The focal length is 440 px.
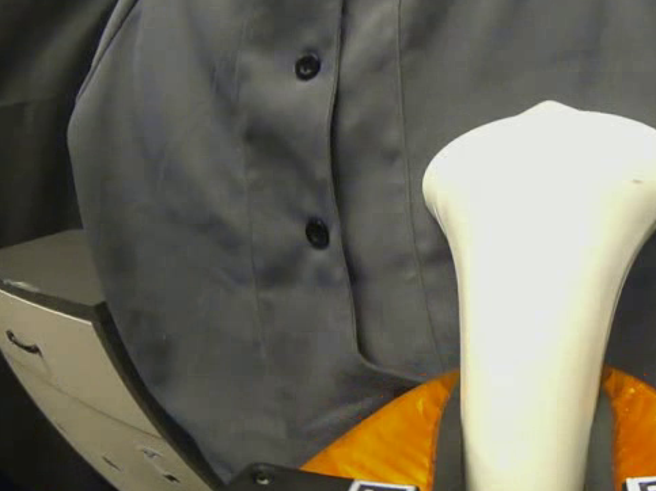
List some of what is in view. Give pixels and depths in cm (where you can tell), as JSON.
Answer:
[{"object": "pale drawer cabinet", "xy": [79, 360]}, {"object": "white steamer", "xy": [548, 265], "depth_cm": 10.4}, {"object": "grey shirt", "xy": [459, 48], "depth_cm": 18.0}]

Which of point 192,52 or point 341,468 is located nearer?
point 341,468

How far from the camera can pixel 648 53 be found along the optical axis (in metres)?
0.134

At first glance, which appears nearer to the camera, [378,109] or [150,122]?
[378,109]

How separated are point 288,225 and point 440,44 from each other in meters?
0.128

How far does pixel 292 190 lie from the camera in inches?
8.98

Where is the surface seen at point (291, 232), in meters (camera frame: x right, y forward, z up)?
(-0.019, 0.235, 0.007)

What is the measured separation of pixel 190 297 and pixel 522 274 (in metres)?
0.232

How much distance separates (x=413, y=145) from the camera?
198 millimetres

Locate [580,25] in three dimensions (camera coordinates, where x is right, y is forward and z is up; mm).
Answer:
(103, 149, 112)

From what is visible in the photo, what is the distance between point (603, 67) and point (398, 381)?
0.653ft

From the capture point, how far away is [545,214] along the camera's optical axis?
0.108 m

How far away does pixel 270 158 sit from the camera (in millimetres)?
232

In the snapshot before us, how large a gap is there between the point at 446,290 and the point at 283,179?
0.104 meters

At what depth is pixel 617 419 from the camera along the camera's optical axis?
0.290ft

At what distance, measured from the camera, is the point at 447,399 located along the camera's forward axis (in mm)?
118

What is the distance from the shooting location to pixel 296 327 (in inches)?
9.66

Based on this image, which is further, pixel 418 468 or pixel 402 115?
pixel 402 115
